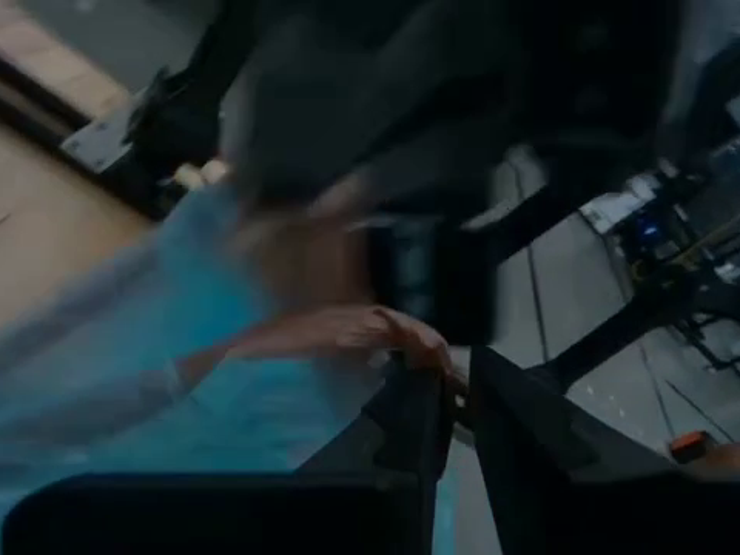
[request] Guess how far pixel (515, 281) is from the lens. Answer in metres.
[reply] Roughly 3.362 m.
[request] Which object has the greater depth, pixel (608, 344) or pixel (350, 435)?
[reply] Pixel (608, 344).
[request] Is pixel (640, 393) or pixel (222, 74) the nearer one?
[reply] Pixel (222, 74).
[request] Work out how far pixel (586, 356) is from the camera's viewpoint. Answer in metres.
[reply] Roughly 0.739 m.
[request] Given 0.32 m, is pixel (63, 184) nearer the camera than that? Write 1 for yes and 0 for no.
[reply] 0
